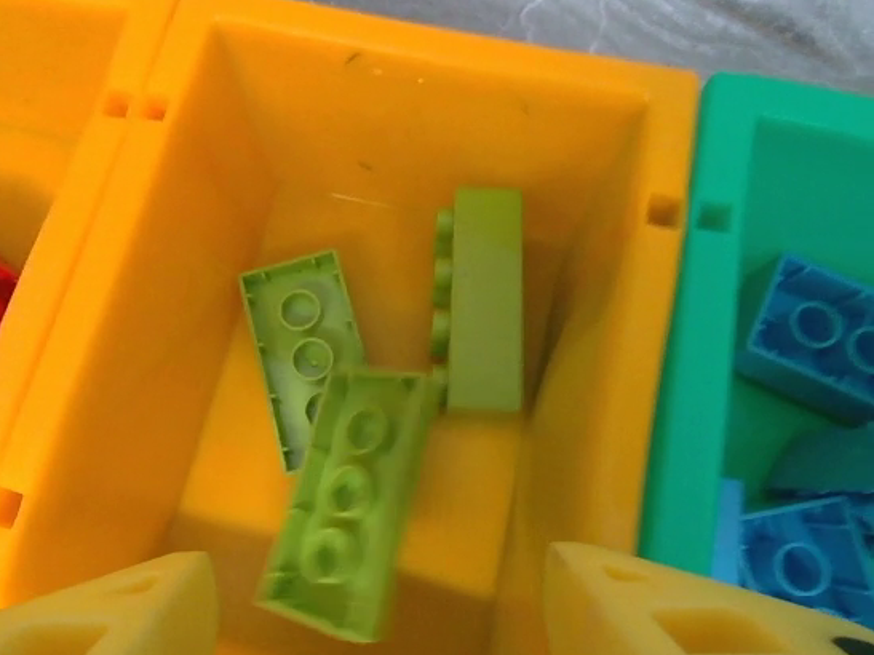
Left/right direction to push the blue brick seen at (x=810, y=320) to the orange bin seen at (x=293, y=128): left.
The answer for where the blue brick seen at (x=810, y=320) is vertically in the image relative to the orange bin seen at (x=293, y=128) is down.
